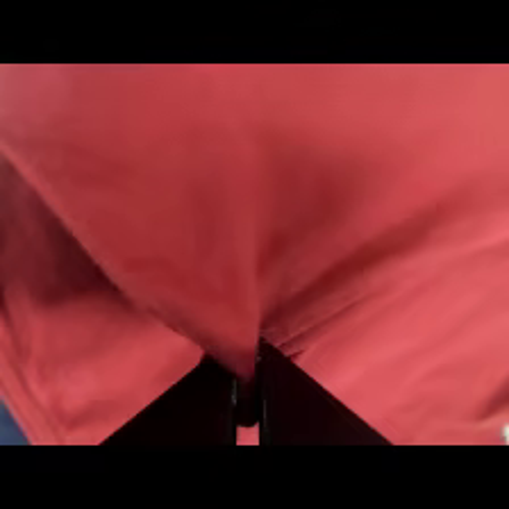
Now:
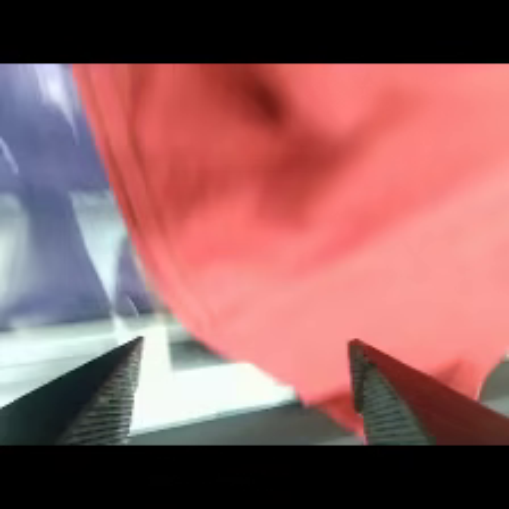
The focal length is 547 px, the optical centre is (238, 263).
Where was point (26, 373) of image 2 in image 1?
out of view
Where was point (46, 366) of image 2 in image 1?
out of view
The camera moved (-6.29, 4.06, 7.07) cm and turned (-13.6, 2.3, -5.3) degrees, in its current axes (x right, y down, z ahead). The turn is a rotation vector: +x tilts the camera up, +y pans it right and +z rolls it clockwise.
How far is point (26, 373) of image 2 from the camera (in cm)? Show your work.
In image 1: out of view, so can't triangulate
Estimated depth ≈ 24.0 cm
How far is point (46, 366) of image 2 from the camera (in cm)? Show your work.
In image 1: out of view, so can't triangulate
Estimated depth ≈ 24.2 cm
